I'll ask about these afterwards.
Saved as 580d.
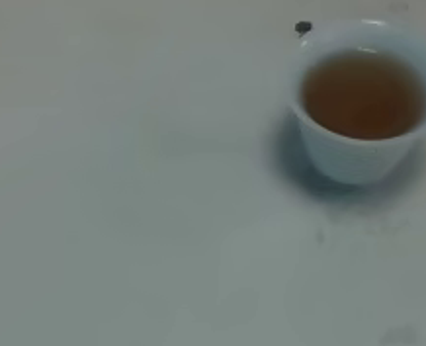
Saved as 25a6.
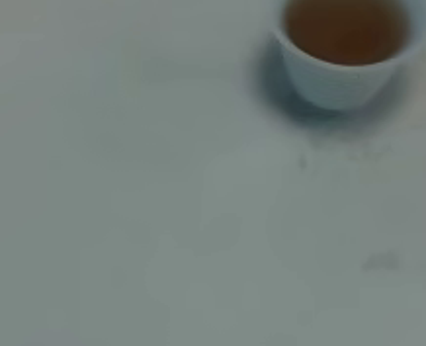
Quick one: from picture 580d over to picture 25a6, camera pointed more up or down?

down

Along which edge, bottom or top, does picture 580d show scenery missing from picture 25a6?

top

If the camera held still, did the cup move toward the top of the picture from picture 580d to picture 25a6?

yes

